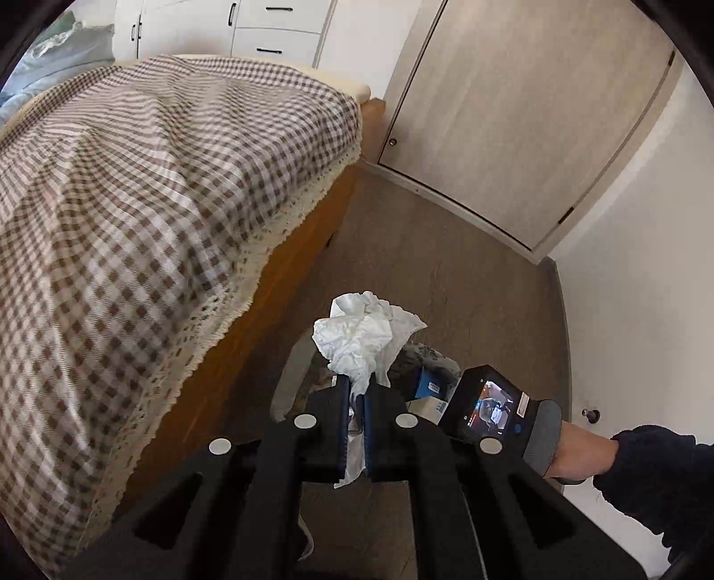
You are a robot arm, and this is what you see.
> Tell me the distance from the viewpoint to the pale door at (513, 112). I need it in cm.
65.2 centimeters
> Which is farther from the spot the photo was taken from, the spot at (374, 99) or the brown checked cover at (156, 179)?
the spot at (374, 99)
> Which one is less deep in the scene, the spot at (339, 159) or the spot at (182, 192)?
the spot at (182, 192)
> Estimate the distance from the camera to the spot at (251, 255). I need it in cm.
21.7 centimeters
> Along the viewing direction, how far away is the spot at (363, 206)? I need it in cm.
90.9 centimeters
